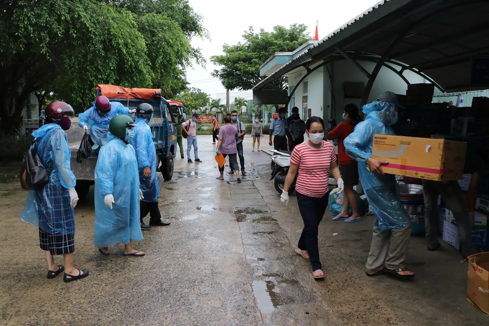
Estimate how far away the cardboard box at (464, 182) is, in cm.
491.2
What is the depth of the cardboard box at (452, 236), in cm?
487.5
